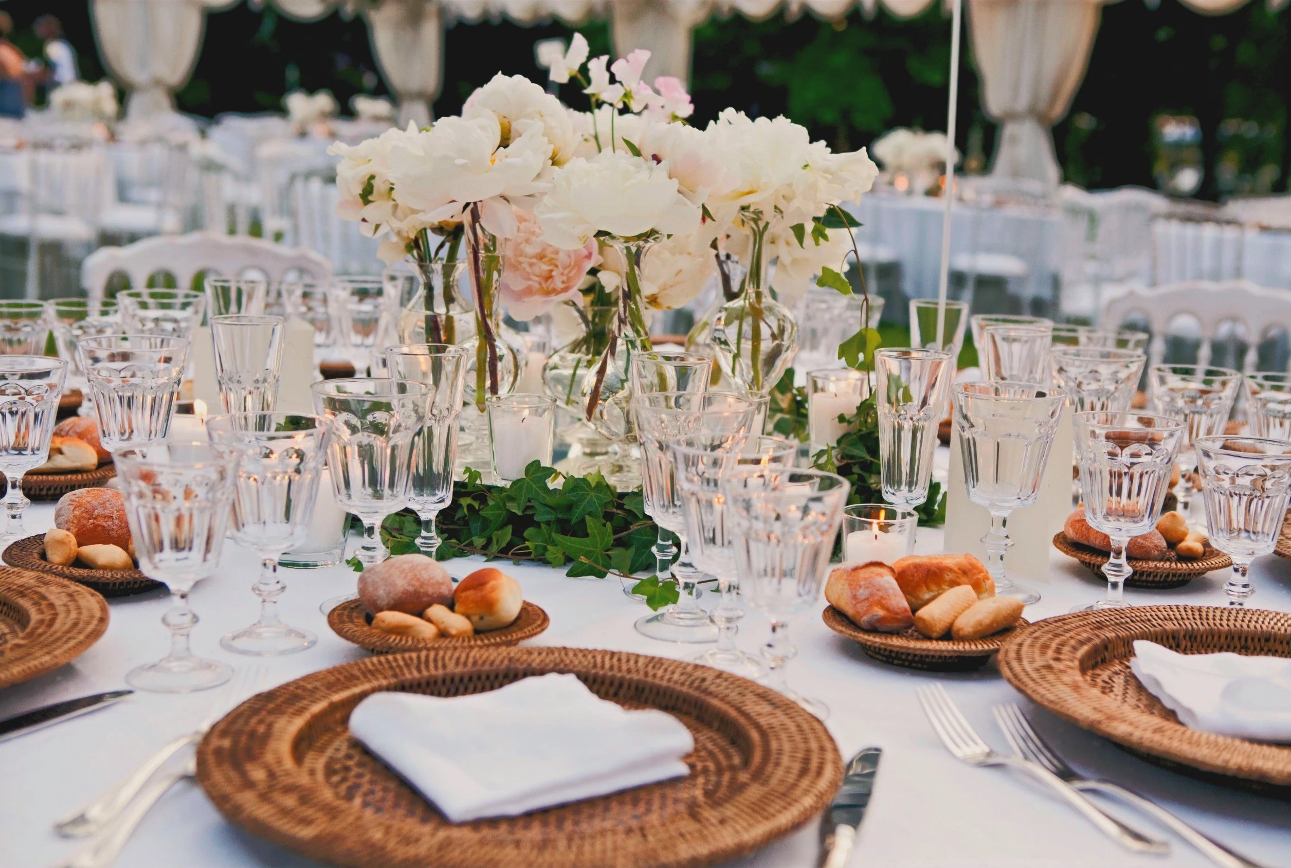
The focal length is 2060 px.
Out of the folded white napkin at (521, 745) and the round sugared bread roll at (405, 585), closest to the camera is the folded white napkin.
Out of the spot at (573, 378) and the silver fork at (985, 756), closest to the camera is the silver fork at (985, 756).
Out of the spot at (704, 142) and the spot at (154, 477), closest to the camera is the spot at (154, 477).
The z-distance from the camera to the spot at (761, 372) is 1.63 metres.
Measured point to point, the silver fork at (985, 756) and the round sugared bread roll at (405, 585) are 0.36 metres apart.
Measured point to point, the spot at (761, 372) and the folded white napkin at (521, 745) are 0.63 metres apart.
